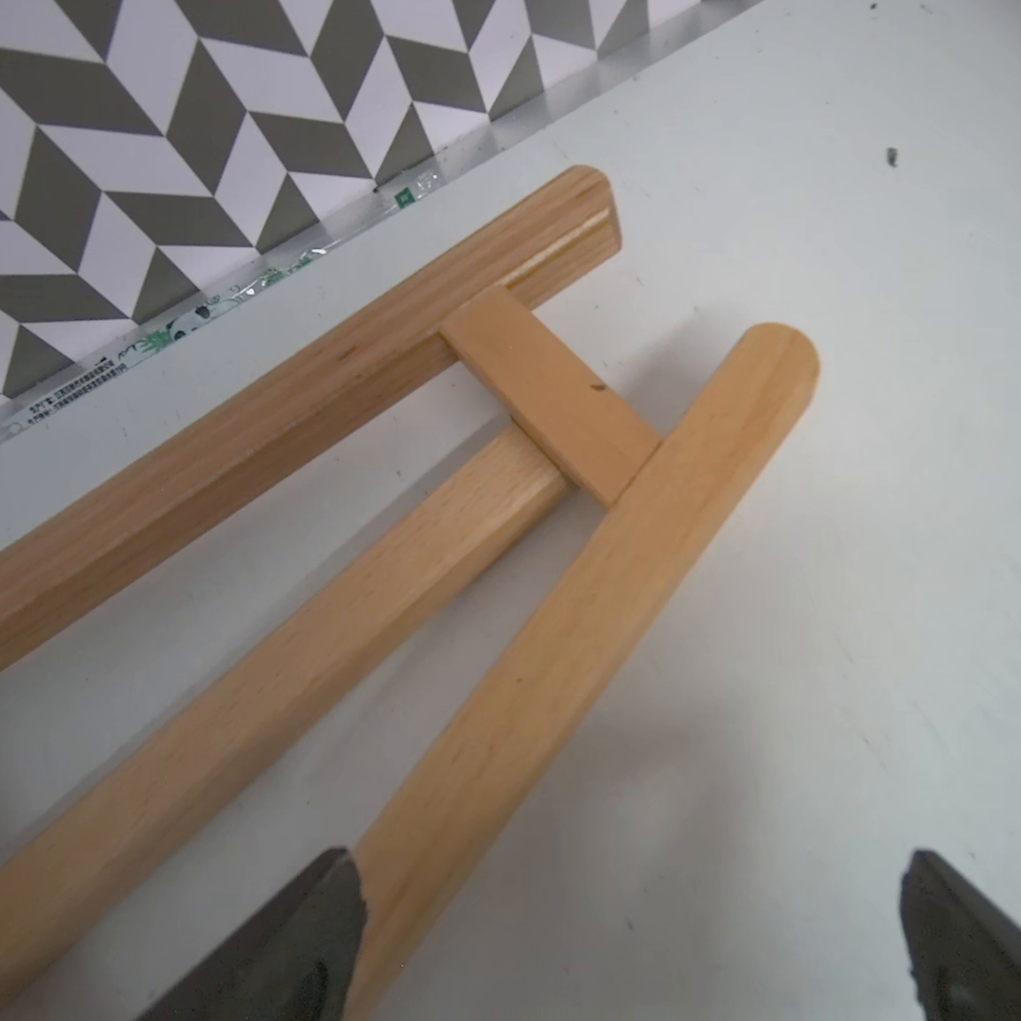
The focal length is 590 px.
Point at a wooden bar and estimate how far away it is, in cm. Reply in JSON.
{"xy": [442, 819], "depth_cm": 11.3}
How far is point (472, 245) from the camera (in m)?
0.183
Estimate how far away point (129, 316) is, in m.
0.224
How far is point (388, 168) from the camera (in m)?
0.233
